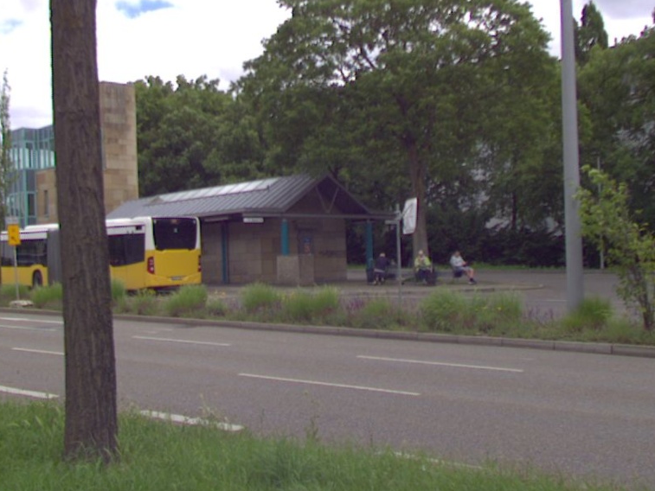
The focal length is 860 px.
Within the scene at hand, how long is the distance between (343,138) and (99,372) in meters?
22.4

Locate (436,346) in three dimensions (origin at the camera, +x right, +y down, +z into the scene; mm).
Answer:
(2020, 1843, 16375)

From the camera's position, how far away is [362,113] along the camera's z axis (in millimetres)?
32742

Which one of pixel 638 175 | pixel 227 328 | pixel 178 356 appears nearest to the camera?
pixel 178 356

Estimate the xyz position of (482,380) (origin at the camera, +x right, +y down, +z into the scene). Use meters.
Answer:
(2.00, 1.71, 11.39)

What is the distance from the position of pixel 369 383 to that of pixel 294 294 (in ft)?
31.3

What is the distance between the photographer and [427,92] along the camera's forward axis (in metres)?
32.3

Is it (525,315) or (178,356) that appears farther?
(525,315)

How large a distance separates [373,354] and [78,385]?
18.5ft

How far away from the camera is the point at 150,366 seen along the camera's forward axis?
12941 millimetres

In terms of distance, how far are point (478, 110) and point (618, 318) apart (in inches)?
763

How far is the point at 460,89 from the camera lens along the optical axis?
38.1m

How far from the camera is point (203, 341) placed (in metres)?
17.6

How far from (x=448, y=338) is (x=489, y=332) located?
871mm

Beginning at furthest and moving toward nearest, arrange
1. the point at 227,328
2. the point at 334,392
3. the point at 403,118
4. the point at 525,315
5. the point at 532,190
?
1. the point at 532,190
2. the point at 403,118
3. the point at 227,328
4. the point at 525,315
5. the point at 334,392

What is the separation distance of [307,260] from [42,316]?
480 inches

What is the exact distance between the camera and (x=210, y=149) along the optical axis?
71512mm

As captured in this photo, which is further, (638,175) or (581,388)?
(638,175)

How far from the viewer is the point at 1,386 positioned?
10346 mm

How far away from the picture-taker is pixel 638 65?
47.4 meters

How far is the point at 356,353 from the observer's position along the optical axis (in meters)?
15.2

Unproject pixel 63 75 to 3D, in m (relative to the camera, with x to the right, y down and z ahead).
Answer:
(-1.59, -0.99, 5.08)

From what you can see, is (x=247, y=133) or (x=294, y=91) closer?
(x=294, y=91)
